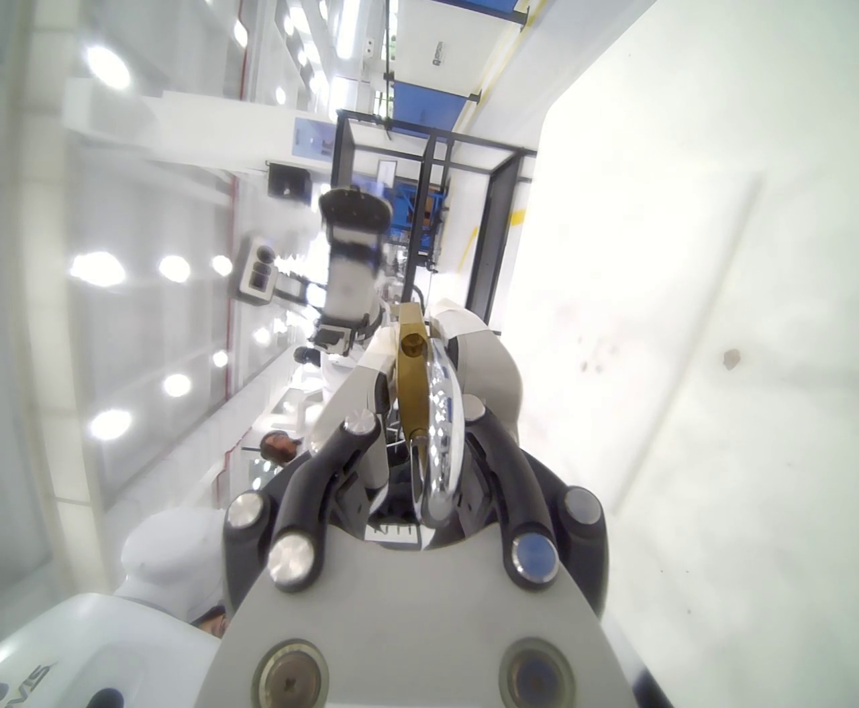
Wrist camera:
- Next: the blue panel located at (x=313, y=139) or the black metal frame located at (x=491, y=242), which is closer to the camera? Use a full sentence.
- Measured from the camera, the closer of the blue panel located at (x=313, y=139) and the black metal frame located at (x=491, y=242) is the black metal frame.
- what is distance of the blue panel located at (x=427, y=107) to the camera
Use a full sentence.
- The camera depth at the blue panel located at (x=427, y=107) is 4586 mm.
